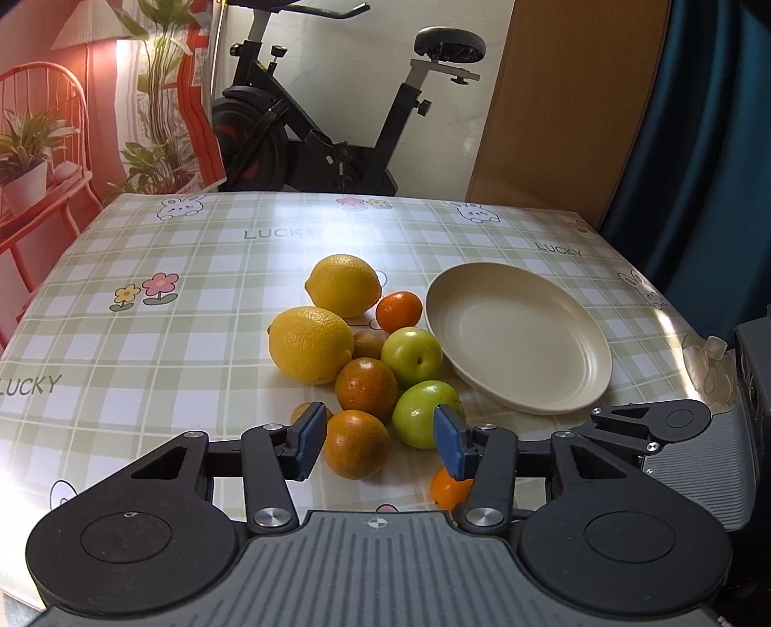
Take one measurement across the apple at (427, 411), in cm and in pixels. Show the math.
Real size ≈ 4.8 cm
Edge pixels: (401, 439), (451, 387)
Apparent size = √((451 − 401)² + (439 − 387)²) = 72 px
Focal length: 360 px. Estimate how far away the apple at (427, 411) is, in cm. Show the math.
Depth = focal length × real size / apparent size = 360 × 4.8 / 72 = 24.0 cm
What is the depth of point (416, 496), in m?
0.217
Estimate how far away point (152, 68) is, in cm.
67.9
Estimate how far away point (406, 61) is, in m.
1.065
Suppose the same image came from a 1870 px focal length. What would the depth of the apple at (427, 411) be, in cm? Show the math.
Depth = focal length × real size / apparent size = 1870 × 4.8 / 72 = 124.7 cm
